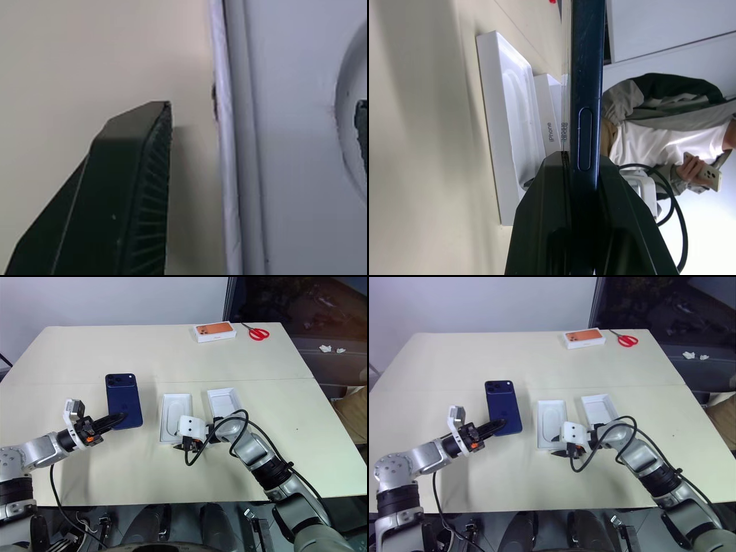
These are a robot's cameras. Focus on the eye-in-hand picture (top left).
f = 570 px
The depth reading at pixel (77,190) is 7.2 cm.
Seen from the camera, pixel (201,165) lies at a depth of 10.1 cm.
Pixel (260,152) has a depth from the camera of 10.0 cm.
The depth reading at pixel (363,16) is 11.0 cm.
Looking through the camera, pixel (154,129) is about 8.5 cm away.
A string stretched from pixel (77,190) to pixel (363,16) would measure 6.9 cm.
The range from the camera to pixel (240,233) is 9.4 cm.
